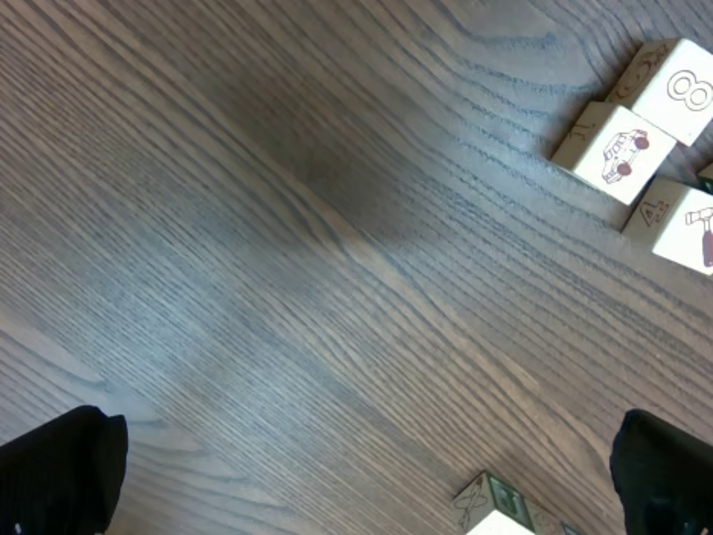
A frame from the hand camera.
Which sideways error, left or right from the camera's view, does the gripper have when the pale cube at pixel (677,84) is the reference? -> left
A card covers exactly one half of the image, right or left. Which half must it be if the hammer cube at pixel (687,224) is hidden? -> right
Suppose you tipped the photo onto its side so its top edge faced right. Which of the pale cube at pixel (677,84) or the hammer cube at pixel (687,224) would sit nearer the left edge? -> the hammer cube
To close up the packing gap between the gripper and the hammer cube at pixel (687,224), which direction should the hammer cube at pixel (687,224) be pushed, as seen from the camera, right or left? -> left
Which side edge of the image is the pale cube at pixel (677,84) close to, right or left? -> right
